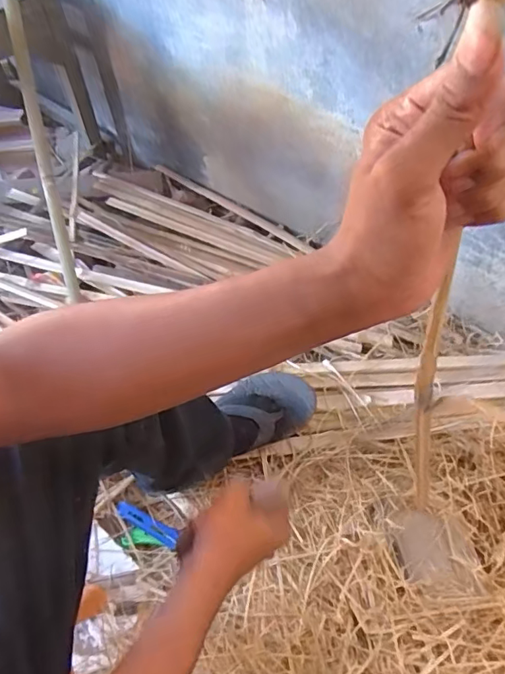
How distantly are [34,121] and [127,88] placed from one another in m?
0.312

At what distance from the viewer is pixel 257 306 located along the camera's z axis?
10.33 inches

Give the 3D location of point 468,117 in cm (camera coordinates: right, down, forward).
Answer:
(8.0, -8.1, 18.5)

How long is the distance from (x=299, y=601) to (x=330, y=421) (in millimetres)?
273

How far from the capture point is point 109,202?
1090 millimetres

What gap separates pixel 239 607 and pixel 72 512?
14.97 inches

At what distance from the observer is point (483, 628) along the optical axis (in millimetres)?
625

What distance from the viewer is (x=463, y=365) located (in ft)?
2.819

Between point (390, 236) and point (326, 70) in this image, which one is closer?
point (390, 236)

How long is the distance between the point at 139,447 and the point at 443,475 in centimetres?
46.4

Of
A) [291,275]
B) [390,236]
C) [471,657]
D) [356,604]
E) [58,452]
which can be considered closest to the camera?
[390,236]

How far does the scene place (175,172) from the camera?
1168mm

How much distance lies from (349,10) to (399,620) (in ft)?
2.618

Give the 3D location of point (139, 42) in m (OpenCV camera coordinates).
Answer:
(-0.215, -0.559, 0.952)

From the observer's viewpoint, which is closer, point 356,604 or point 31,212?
point 356,604

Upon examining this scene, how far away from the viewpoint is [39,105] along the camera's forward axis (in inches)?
48.77

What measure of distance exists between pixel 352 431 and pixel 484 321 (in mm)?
315

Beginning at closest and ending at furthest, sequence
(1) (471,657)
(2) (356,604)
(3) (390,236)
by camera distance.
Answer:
(3) (390,236)
(1) (471,657)
(2) (356,604)

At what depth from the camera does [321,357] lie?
2.983 ft

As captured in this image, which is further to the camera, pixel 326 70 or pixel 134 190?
pixel 134 190

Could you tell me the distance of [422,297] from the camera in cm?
25.6

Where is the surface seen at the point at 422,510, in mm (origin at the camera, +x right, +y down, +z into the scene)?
(248, 253, 733)

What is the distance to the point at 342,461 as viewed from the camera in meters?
0.790
